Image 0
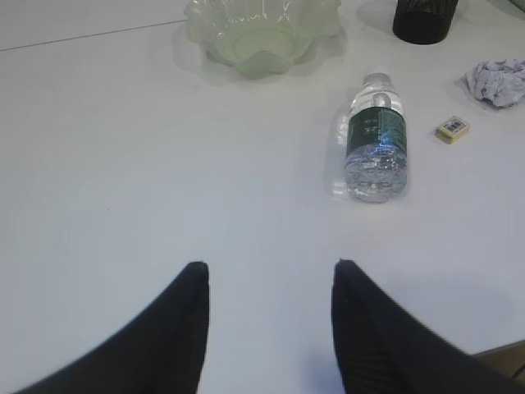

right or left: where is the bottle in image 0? Right
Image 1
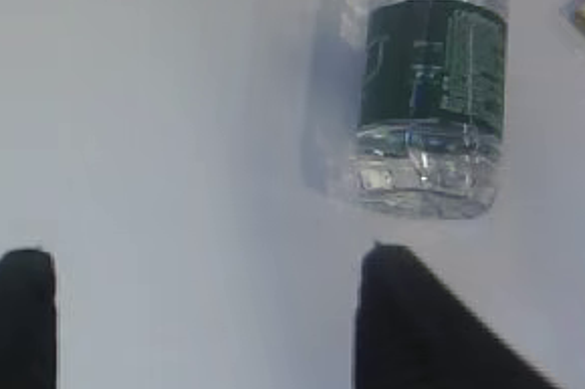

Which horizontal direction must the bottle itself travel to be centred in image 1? Left
